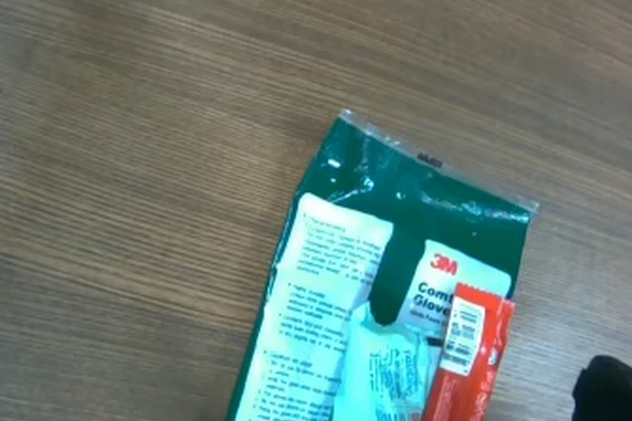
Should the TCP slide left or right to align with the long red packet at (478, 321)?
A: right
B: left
A
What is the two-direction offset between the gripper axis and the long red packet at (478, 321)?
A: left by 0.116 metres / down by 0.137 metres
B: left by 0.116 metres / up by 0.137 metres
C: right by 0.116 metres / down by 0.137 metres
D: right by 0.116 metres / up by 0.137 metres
C
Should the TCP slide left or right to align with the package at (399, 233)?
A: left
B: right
B
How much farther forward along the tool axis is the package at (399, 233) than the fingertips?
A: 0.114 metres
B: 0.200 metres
B
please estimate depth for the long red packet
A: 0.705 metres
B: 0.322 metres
B
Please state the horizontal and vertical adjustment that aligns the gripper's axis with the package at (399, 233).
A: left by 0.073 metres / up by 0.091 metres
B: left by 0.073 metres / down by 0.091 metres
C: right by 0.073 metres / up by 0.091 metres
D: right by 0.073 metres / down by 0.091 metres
D
